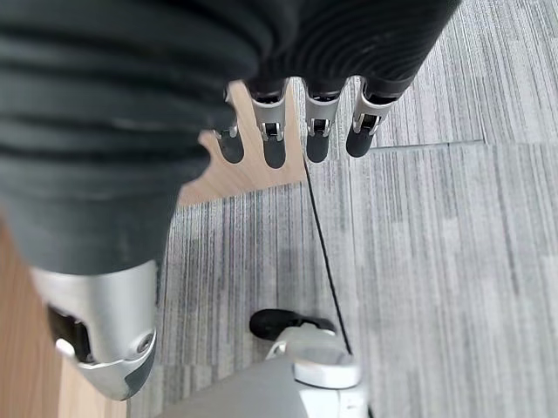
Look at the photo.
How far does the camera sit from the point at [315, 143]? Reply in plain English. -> Depth: 7.0 inches.
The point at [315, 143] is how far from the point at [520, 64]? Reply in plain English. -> That's roughly 33.3 inches.
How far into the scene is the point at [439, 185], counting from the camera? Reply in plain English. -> Estimated at 24.7 inches.
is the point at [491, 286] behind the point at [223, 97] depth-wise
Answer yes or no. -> Yes
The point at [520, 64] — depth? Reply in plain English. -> 26.3 inches.
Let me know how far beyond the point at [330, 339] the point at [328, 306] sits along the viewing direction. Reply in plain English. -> Around 9.6 inches, I think.
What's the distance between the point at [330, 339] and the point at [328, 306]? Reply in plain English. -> About 9.9 inches apart.
